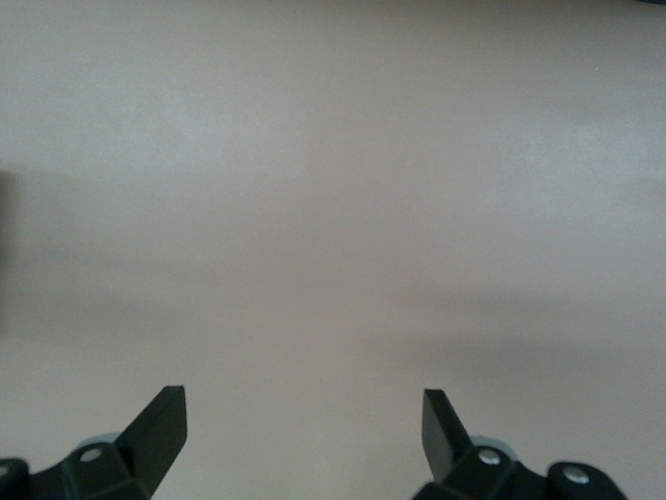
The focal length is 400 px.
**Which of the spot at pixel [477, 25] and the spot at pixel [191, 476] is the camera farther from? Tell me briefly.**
the spot at pixel [191, 476]

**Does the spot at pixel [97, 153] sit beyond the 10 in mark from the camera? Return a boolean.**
True

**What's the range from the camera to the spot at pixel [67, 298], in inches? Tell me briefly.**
Close to 22.8 in.

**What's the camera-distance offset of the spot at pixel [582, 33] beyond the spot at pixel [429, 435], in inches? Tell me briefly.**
by 14.9 in

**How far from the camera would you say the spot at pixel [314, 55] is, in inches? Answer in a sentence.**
The depth is 20.8 in.

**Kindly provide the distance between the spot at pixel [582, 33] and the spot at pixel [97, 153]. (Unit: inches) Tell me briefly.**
Roughly 26.2 in in a straight line.

